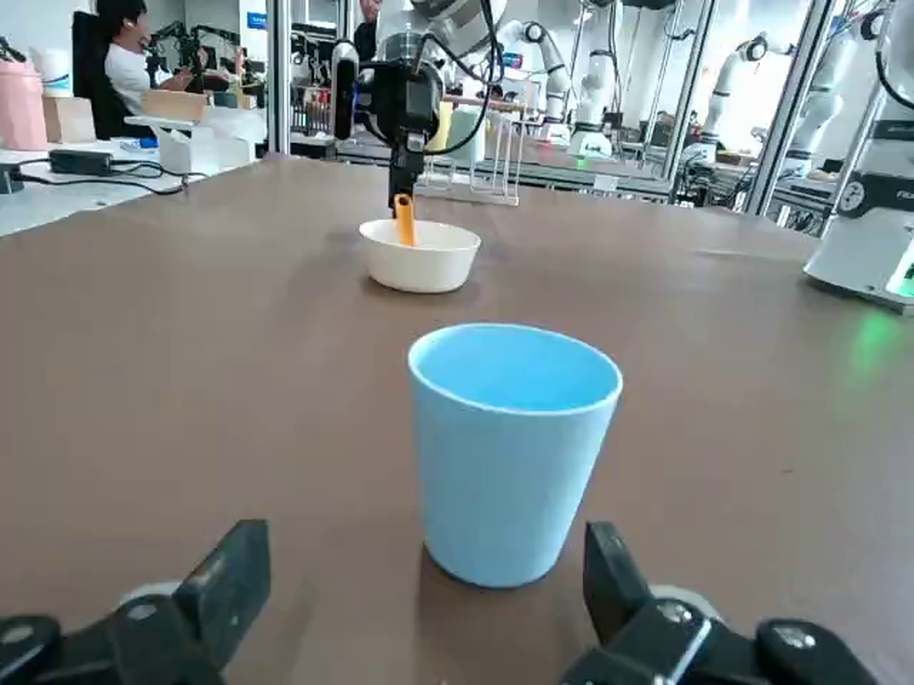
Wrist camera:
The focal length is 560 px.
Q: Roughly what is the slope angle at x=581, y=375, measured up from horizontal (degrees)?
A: 76 deg.
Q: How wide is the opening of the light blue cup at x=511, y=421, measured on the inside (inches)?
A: 2.7 inches.
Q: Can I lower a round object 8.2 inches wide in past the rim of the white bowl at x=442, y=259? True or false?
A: False.
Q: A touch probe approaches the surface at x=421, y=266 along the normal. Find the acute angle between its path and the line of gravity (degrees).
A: 78 deg.
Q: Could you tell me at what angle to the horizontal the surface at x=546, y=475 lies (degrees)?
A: 83 deg.
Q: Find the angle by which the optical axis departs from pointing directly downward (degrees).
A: 67 deg.
